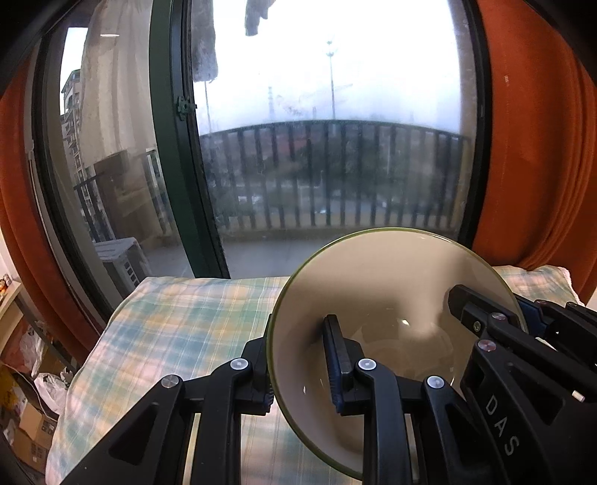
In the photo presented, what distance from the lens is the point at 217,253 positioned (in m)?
0.62

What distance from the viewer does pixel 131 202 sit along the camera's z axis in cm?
70.3

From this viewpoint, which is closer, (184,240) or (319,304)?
(319,304)

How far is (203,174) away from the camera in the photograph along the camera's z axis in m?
0.51

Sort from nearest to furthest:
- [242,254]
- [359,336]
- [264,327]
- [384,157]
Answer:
1. [359,336]
2. [264,327]
3. [384,157]
4. [242,254]

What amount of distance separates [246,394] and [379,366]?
4.8 cm

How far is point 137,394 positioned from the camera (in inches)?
8.79

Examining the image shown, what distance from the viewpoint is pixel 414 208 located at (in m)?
0.54

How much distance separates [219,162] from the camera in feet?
1.65

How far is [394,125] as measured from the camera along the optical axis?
0.42m

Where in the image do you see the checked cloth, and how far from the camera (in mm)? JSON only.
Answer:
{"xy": [179, 320], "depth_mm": 347}

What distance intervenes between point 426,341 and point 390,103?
1.596 feet

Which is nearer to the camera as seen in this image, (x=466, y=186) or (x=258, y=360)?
(x=258, y=360)

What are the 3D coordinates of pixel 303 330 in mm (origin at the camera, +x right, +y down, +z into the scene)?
(1, 33, 105)

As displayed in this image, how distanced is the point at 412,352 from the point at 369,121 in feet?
1.55

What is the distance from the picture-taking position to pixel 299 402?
7.7 cm

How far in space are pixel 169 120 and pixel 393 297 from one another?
0.53 meters

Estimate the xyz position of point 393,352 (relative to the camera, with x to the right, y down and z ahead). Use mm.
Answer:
(64, 64, 141)
